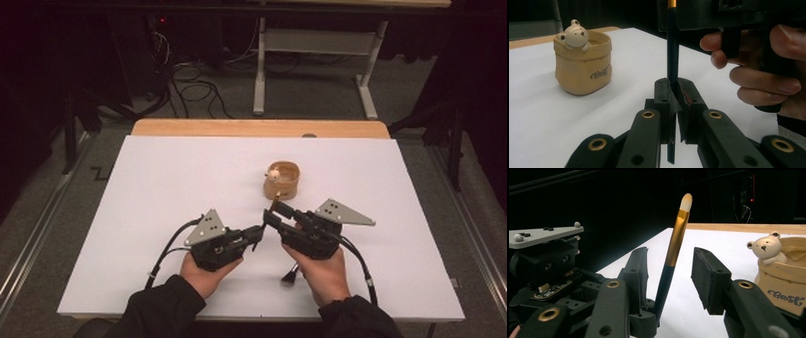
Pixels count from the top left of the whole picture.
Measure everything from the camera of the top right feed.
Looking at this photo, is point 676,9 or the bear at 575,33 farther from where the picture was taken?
bear at 575,33
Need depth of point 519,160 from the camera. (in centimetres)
15
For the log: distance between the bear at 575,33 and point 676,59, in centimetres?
15
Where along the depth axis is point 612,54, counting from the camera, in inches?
14
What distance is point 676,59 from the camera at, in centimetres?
9
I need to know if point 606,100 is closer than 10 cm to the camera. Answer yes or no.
No
